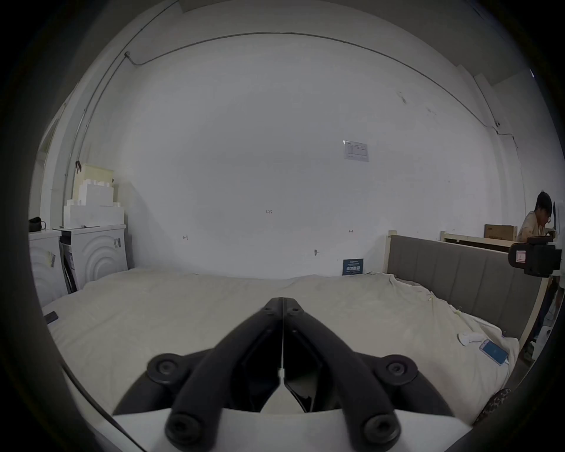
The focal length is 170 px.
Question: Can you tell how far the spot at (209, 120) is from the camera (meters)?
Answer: 1.098 m.

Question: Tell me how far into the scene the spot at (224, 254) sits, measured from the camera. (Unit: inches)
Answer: 45.6 in.

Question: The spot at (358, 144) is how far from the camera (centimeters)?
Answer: 116.9 cm.

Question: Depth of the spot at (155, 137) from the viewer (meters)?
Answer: 1.076 m.

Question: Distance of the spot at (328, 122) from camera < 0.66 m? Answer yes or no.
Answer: No.

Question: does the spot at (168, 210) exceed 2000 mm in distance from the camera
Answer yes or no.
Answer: No.

